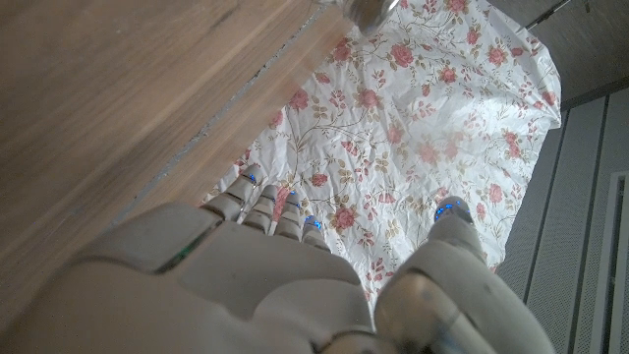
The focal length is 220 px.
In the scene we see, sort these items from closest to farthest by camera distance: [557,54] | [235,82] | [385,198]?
1. [235,82]
2. [385,198]
3. [557,54]

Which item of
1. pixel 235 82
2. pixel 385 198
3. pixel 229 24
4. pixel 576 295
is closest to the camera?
pixel 229 24

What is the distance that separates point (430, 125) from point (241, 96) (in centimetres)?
59.1

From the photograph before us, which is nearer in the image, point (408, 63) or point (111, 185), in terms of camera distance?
point (111, 185)

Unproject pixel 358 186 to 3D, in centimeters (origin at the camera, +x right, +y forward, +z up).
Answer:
(10.9, 60.4, -0.4)

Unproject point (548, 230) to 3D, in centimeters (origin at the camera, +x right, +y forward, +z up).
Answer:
(133.5, 127.5, -24.5)

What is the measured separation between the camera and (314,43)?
0.431 metres

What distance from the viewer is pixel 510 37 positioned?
0.842 metres

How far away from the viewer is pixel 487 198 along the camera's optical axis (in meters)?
0.740

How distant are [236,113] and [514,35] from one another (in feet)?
3.615

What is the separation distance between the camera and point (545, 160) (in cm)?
150.4

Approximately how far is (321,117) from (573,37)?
1.914m

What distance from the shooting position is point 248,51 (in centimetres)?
23.5

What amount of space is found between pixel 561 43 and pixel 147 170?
2.304m

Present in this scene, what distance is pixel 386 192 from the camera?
2.091ft

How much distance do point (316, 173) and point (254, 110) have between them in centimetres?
24.4

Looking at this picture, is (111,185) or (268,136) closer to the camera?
(111,185)

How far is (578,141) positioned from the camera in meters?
1.419

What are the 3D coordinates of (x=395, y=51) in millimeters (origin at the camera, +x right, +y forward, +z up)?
(244, 696, 389)

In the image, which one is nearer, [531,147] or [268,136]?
[268,136]

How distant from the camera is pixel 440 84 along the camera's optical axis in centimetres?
71.2

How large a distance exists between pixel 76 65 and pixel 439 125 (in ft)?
2.531

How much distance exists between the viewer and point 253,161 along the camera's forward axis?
536 millimetres
